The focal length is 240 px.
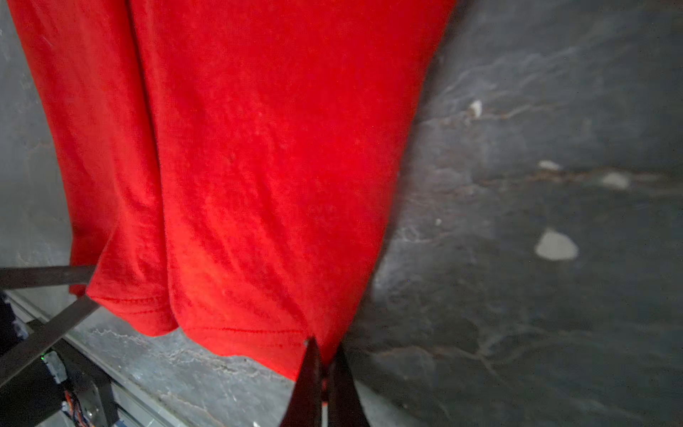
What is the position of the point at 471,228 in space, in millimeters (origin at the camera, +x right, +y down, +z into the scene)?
(40, 4, 66)

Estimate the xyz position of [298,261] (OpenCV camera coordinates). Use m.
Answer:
(-0.011, 0.017, 0.088)

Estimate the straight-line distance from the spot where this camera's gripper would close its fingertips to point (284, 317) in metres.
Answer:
0.020

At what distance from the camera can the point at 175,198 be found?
0.335 feet

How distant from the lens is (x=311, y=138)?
75 millimetres

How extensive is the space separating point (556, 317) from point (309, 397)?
0.222 feet

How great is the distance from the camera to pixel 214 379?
0.146 metres

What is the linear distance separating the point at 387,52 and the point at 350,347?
94mm

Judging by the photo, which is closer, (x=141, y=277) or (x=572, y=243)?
(x=572, y=243)

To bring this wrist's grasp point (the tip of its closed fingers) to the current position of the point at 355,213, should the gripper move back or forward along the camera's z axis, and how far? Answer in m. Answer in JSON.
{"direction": "back", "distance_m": 0.017}

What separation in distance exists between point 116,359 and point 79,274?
0.122 m

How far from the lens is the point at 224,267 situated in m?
0.103

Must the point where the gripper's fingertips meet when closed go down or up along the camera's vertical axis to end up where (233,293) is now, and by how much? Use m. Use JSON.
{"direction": "up", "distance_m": 0.017}

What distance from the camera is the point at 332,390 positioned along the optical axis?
67 mm

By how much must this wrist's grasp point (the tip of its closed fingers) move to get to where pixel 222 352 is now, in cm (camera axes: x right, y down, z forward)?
(-5.3, 1.6, 2.8)

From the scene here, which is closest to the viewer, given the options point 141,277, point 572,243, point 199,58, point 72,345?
point 572,243

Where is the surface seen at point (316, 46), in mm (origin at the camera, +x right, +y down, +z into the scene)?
(-3, -44, 68)

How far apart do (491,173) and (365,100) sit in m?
0.038

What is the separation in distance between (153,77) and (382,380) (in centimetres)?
14.1

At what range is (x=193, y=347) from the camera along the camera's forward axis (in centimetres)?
14.8

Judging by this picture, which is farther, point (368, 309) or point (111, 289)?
point (111, 289)

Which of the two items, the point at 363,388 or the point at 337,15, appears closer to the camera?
the point at 337,15

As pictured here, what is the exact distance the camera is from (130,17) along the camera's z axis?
10.1 cm

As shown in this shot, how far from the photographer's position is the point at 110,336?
0.212m

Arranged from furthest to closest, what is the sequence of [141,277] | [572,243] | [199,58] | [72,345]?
[72,345], [141,277], [199,58], [572,243]

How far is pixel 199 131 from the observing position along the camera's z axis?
9.1cm

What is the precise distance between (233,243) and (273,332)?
40mm
